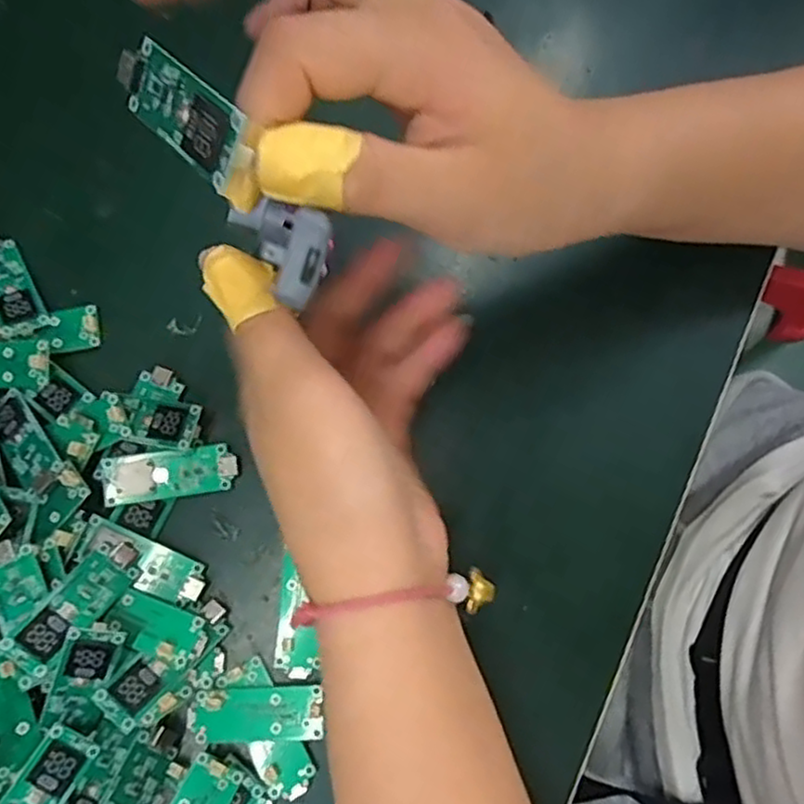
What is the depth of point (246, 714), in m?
0.256
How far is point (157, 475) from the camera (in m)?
0.273
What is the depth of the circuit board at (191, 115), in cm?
17.0
